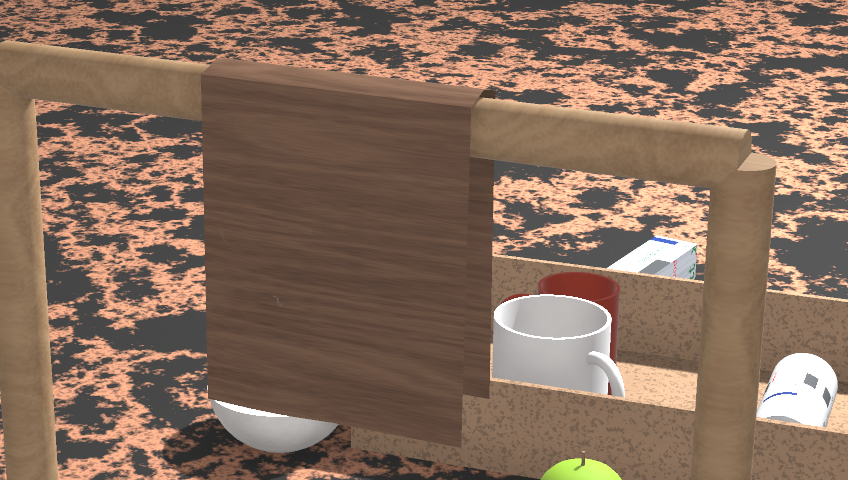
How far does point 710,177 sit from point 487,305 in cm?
14.4

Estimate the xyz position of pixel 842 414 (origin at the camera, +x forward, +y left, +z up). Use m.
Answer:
(1.515, -0.339, -0.142)

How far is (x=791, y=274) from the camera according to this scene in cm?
182.0

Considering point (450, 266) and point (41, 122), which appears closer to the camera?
point (450, 266)

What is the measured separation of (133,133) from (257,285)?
138.2 centimetres

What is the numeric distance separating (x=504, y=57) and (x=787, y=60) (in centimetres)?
39.4

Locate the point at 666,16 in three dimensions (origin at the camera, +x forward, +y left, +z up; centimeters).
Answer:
(284.5, -36.9, 34.0)

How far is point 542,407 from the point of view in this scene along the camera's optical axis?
138.8 centimetres

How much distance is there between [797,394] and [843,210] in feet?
2.031

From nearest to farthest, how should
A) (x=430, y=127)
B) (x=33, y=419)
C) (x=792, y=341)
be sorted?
(x=430, y=127), (x=33, y=419), (x=792, y=341)

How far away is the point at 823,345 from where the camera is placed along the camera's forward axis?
157.1cm

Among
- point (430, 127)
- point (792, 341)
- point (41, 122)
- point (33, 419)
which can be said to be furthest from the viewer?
point (41, 122)

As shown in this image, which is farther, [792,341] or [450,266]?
[792,341]

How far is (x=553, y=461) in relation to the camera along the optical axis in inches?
55.10

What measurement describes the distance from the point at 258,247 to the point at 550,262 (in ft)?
2.529

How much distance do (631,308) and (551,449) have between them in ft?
0.836

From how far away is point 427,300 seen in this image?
33.78 inches

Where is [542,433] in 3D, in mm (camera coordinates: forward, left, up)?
(1395, -89, -145)

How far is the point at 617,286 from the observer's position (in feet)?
5.006

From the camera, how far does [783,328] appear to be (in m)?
1.577

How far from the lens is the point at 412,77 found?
8.180 ft

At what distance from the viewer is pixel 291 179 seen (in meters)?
0.866

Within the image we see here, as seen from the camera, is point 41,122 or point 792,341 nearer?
point 792,341
